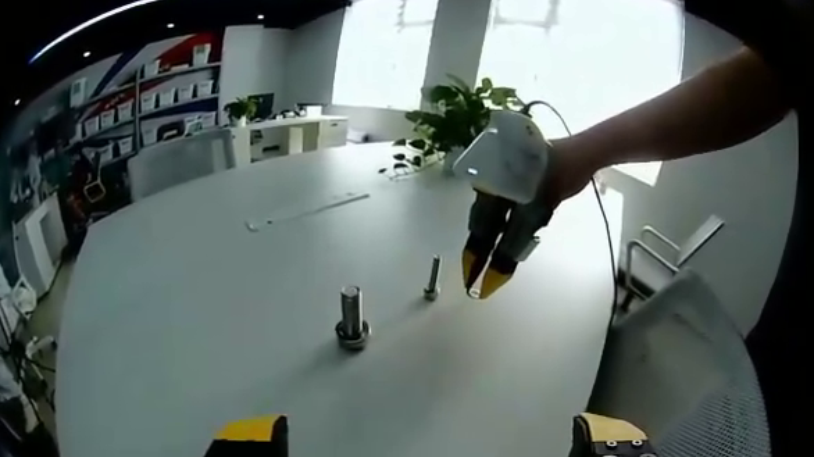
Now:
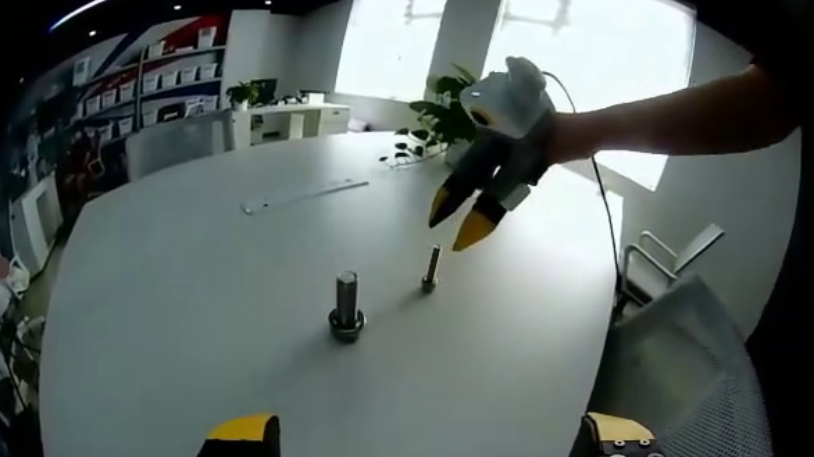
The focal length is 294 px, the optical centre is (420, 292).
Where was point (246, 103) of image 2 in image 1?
[245, 119]
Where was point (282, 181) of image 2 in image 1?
[284, 197]
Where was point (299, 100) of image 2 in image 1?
[297, 114]
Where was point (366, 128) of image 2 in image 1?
[364, 138]
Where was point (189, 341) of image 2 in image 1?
[202, 356]
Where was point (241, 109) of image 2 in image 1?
[239, 124]
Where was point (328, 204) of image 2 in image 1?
[330, 218]
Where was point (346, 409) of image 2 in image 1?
[354, 415]
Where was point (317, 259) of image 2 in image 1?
[322, 273]
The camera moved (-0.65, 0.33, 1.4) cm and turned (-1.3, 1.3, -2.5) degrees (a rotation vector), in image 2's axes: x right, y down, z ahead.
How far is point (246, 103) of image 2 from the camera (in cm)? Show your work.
Same point in image 1: (245, 119)
Lens distortion: too large to triangulate
Estimated depth ~ 215.2 cm
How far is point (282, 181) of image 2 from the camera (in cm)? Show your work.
Same point in image 1: (284, 197)
Lens distortion: too large to triangulate
Estimated depth ~ 59.0 cm
